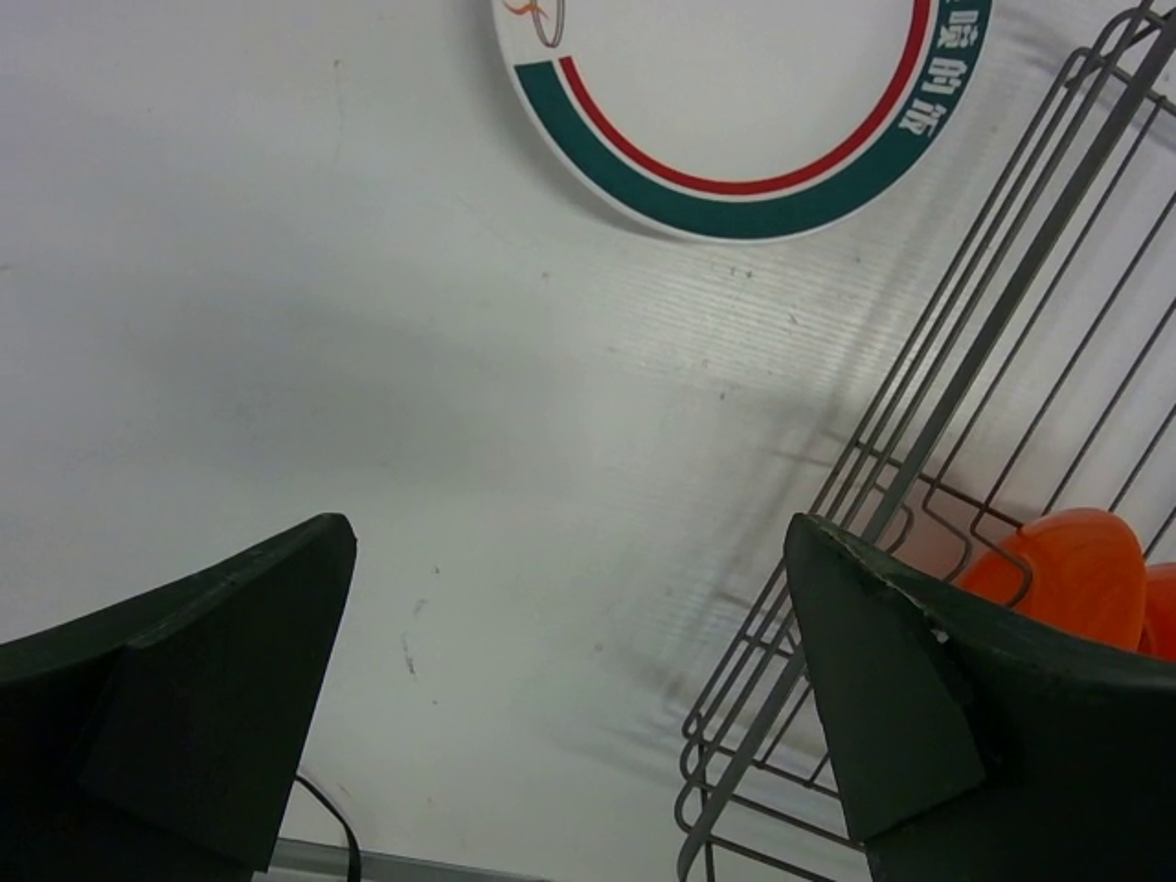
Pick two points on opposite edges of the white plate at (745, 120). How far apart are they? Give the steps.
True span ≈ 16.8 cm
Edge pixels: (533, 120), (949, 120)
Span in the image = 949 − 533 = 416 px
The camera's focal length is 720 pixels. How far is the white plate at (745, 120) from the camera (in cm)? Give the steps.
Distance from the camera = focal length × true span / span in the image = 720 × 16.8 / 416 = 29.1 cm
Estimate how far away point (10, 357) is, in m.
0.321
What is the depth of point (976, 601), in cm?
9.2
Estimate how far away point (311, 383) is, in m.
0.331
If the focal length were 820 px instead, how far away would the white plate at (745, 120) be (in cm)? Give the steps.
Distance from the camera = focal length × true span / span in the image = 820 × 16.8 / 416 = 33.1 cm
